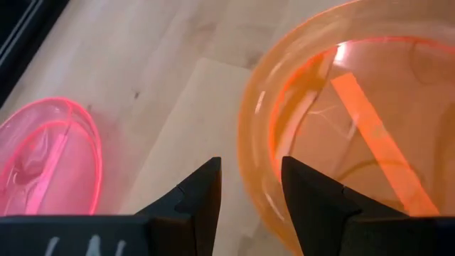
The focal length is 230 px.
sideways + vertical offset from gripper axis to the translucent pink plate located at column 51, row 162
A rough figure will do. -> It's 16 centimeters to the left and 3 centimeters down in the gripper's frame.
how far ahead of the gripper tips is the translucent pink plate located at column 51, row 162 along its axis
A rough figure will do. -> 7 centimeters in the pointing direction.
